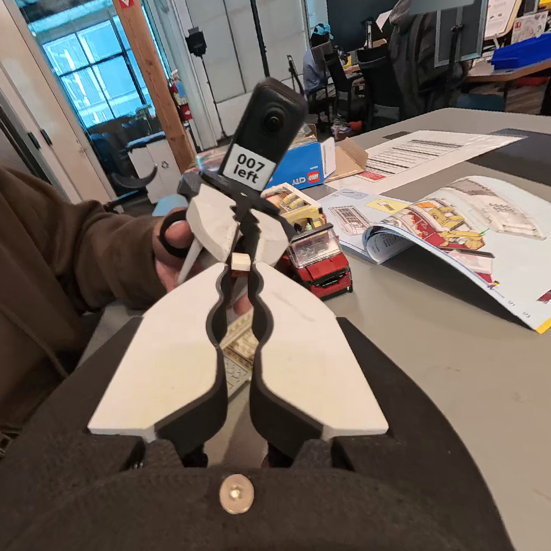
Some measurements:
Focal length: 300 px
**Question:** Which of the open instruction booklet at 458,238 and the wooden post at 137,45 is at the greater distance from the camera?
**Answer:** The wooden post.

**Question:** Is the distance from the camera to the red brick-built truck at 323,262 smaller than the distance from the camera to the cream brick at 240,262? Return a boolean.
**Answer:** False

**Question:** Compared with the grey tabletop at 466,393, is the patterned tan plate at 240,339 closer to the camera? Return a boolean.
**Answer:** False

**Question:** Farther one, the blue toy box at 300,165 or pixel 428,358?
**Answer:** The blue toy box at 300,165.

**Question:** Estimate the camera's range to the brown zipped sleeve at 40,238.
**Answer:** 0.345 metres.

